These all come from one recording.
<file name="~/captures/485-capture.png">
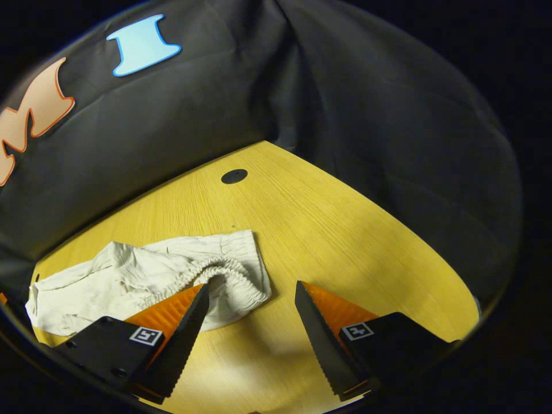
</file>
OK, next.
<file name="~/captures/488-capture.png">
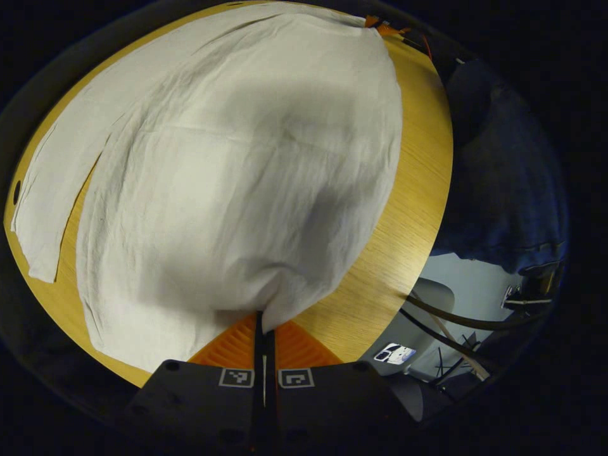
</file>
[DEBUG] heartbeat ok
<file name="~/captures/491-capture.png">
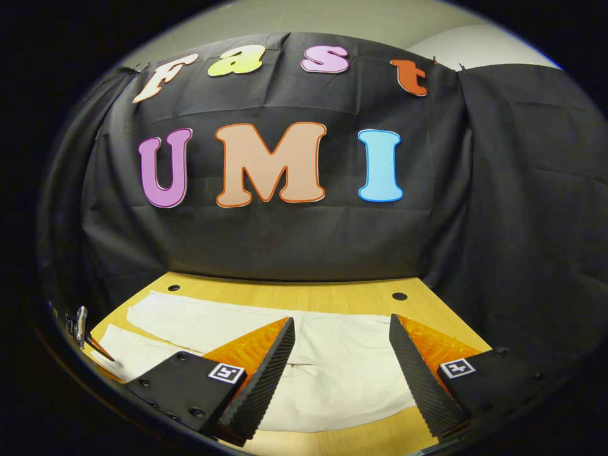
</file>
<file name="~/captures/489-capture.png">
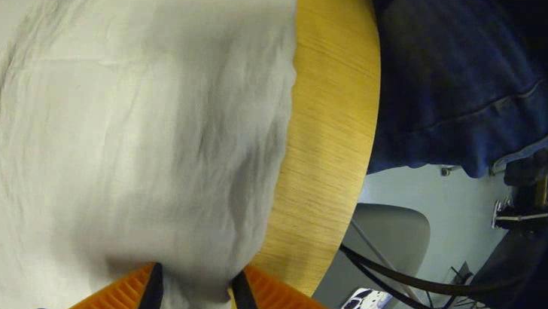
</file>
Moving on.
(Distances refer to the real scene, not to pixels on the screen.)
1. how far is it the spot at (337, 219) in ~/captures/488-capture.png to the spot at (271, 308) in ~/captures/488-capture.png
0.080 m
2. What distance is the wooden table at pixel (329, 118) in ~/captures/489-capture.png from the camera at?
0.144 m
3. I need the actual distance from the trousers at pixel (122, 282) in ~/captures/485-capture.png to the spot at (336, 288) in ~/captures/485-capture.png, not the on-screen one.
0.265 m
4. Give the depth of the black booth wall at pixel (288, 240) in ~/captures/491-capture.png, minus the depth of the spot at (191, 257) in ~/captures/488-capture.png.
0.587 m
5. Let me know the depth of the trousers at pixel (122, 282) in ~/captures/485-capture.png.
0.160 m
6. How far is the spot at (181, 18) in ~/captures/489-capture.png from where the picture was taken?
0.121 m
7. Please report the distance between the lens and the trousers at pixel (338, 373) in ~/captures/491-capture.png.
0.309 m
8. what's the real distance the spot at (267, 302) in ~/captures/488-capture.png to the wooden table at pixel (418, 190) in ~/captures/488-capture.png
0.152 m
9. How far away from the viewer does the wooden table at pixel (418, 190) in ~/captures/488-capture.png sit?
0.146 m
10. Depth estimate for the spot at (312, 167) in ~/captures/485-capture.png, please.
0.352 m
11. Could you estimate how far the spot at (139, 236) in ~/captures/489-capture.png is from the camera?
0.110 m
